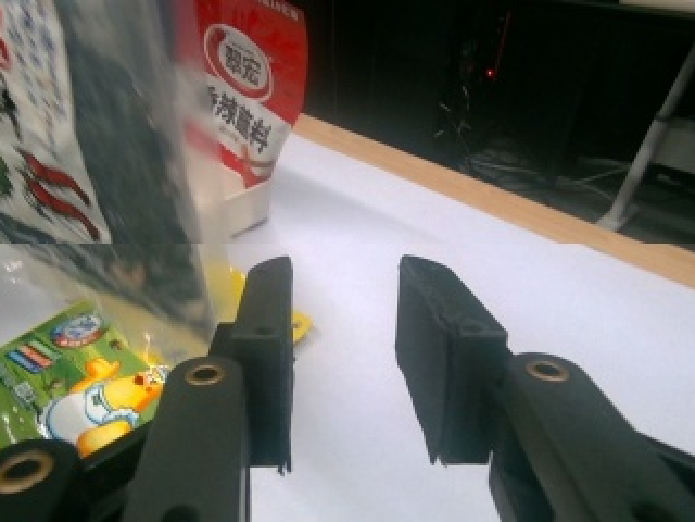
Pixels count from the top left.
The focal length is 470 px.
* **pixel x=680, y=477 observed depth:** 64 mm
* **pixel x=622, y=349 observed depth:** 372 mm
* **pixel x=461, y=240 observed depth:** 470 mm
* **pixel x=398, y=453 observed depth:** 291 mm
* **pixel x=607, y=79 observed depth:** 1688 mm
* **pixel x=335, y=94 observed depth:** 1707 mm
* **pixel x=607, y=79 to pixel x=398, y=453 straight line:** 1796 mm
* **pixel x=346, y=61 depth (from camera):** 1645 mm
